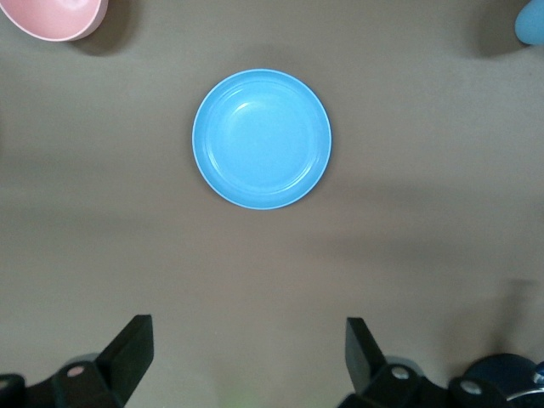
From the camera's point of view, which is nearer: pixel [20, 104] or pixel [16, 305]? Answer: Pixel [20, 104].
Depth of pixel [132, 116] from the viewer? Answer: 486 mm.
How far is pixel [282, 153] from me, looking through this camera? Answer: 488 mm.
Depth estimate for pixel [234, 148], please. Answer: 488 mm.
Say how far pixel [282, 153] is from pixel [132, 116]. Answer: 230 mm.
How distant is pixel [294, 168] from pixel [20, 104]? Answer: 419 mm.
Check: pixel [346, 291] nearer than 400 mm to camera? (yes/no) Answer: No.
